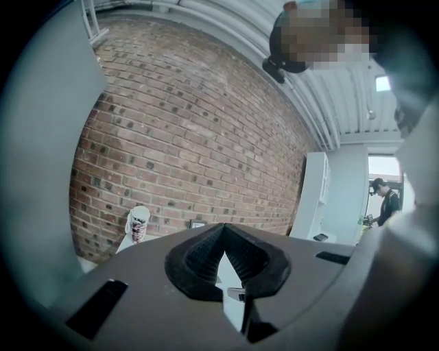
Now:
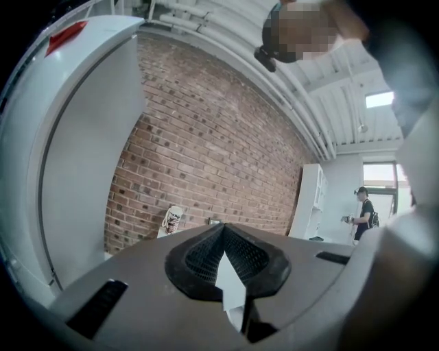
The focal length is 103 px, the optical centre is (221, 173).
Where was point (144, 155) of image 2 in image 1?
[104, 141]
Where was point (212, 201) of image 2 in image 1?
[194, 199]
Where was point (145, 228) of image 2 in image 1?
[112, 232]
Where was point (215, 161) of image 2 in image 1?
[195, 145]
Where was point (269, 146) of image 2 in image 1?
[268, 128]
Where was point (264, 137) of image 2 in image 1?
[262, 117]
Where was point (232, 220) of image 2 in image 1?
[223, 221]
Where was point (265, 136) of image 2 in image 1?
[263, 115]
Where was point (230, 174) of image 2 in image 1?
[218, 162]
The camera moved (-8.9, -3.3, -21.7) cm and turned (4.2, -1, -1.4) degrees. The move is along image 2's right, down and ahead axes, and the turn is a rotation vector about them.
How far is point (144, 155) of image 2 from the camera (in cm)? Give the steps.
Match in image 1: (104, 141)
Lens distortion: too large to triangulate
Estimated depth ≈ 58.7 cm
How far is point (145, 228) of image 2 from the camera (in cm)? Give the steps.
Match in image 1: (112, 232)
Lens distortion: too large to triangulate
Estimated depth ≈ 57.3 cm
